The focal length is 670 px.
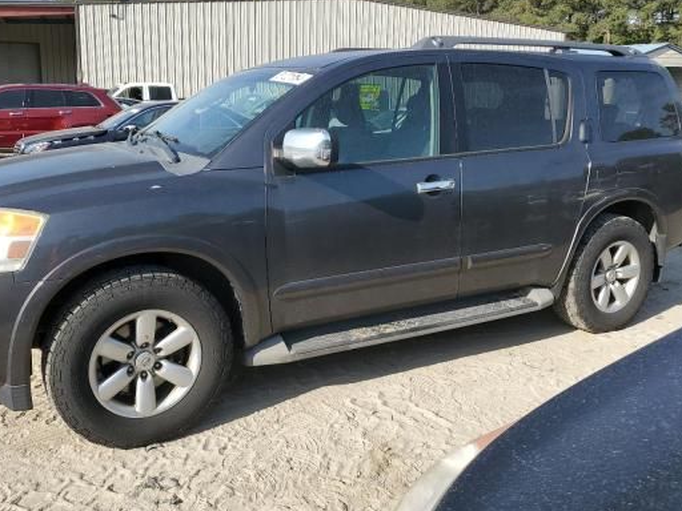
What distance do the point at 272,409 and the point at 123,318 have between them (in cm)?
97

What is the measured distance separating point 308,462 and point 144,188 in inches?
56.7

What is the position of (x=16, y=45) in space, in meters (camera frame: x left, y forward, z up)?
(14.17, 28.65, 9.16)

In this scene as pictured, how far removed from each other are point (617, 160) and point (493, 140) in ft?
3.40

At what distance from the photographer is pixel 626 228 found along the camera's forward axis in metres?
4.52

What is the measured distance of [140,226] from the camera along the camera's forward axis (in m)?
2.93

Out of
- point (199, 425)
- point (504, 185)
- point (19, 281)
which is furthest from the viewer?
point (504, 185)

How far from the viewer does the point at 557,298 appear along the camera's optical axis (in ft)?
14.7

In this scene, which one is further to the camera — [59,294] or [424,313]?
[424,313]

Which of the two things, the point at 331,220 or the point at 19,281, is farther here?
the point at 331,220

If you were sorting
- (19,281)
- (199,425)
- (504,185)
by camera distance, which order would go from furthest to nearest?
(504,185) > (199,425) > (19,281)

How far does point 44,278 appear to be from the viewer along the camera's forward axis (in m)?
2.76

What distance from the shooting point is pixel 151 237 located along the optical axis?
2945 millimetres

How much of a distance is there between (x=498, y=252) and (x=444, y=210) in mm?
508

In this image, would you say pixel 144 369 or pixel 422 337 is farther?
pixel 422 337

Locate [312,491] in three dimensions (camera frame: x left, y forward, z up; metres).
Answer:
(0.12, 2.81, -0.98)

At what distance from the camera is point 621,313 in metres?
4.64

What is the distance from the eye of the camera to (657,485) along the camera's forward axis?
151cm

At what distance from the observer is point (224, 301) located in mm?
3301

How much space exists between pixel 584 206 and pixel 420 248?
1.31 meters

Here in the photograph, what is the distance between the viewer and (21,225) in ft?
9.10

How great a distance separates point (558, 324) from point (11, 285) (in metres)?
3.64

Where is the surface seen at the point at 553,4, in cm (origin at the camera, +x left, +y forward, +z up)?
(-2222, 6963, 2627)
